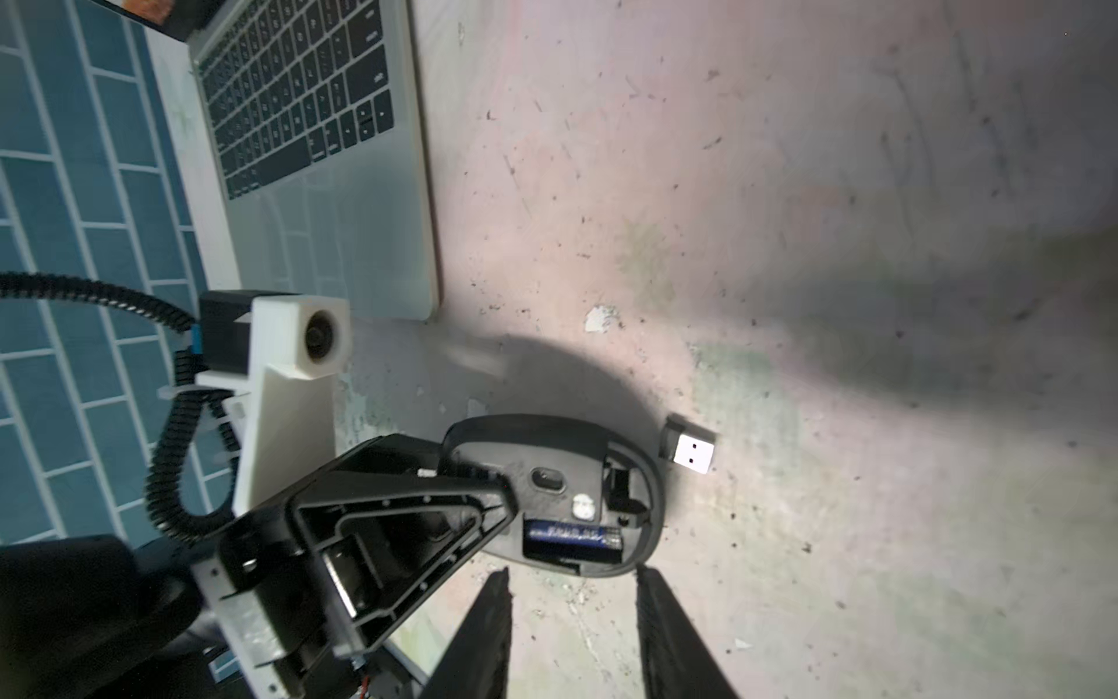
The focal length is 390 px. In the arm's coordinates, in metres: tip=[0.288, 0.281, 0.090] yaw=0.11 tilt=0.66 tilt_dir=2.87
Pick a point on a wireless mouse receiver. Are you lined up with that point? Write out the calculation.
Wireless mouse receiver: pixel (688, 449)
Spot straight below the gripper: (684, 457)
Error right in the picture ~ 0.001 m
Error up in the picture ~ 0.004 m
Picture right, in the arm's axes = (cos(yaw), sin(yaw)) = (cos(0.11), sin(0.11)) = (0.994, 0.110)
Picture up, in the arm's axes = (-sin(yaw), cos(yaw)) = (-0.110, 0.994)
Move = error right * picture right + error up * picture up = 0.001 * (0.994, 0.110) + 0.004 * (-0.110, 0.994) = (0.001, 0.004) m
New position = tip + move = (0.288, 0.281) + (0.001, 0.004) = (0.289, 0.285) m
Length of the move = sqrt(0.001**2 + 0.004**2) = 0.004 m
Lined up (within 0.02 m)? 0.004 < 0.02, so yes
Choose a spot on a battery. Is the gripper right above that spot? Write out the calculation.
Battery: pixel (572, 537)
Spot straight below the gripper: (684, 457)
Error right in the picture ~ -0.035 m
Error up in the picture ~ -0.032 m
Picture right, in the arm's axes = (cos(yaw), sin(yaw)) = (cos(0.11), sin(0.11)) = (0.994, 0.110)
Picture up, in the arm's axes = (-sin(yaw), cos(yaw)) = (-0.110, 0.994)
Move = error right * picture right + error up * picture up = -0.035 * (0.994, 0.110) + (-0.032) * (-0.110, 0.994) = (-0.031, -0.036) m
New position = tip + move = (0.288, 0.281) + (-0.031, -0.036) = (0.257, 0.245) m
Length of the move = sqrt((-0.031)**2 + (-0.036)**2) = 0.048 m
Lined up (within 0.02 m)? 0.048 >= 0.02, so no
